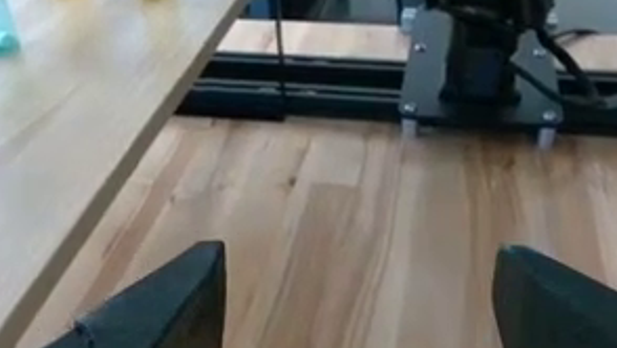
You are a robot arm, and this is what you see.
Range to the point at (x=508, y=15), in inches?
19.5 inches from the camera.
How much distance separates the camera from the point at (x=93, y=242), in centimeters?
Maybe 46.4 centimeters.
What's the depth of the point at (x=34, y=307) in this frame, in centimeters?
23.4 centimeters.
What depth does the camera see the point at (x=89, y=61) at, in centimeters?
Roughly 36.3 centimeters from the viewpoint.
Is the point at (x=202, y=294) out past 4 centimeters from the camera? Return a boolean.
true
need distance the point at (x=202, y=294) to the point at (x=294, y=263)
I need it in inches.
approx 14.0 inches
